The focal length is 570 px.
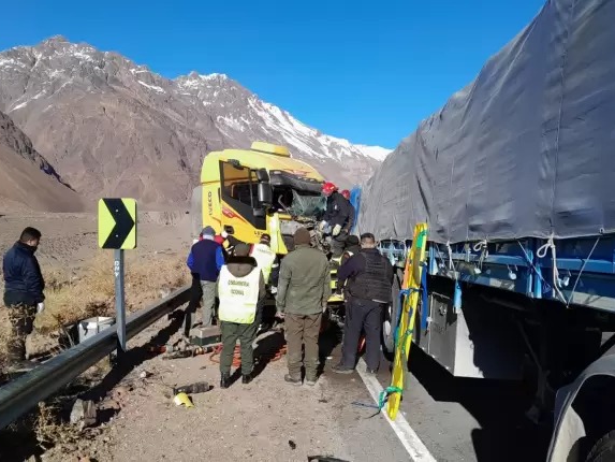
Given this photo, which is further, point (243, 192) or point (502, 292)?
point (243, 192)

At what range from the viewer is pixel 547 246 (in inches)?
135

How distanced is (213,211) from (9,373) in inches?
289

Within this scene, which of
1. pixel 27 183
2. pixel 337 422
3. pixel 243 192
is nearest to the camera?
pixel 337 422

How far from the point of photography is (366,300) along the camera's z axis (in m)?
7.31

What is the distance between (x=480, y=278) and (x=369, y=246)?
9.78 feet

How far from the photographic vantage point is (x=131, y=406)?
582cm

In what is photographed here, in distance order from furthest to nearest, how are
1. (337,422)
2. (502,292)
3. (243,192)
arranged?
1. (243,192)
2. (337,422)
3. (502,292)

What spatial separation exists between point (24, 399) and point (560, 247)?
394cm

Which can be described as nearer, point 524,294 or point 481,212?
point 524,294

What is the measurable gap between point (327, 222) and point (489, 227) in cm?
676

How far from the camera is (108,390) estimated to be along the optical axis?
248 inches

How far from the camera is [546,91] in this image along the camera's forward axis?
147 inches

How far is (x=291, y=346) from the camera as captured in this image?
7.03 meters

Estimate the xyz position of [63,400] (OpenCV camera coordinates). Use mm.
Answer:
(-2427, 1684, 5690)

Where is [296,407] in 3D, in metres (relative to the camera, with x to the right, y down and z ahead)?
(-0.11, 1.87, 6.04)

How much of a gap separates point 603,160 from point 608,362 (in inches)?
41.6

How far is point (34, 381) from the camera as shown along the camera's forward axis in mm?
4482

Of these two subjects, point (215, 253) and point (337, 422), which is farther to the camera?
point (215, 253)

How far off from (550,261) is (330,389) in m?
3.91

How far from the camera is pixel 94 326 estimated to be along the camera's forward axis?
24.8 feet

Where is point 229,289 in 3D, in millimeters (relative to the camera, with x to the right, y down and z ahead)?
(-932, 696, 6794)
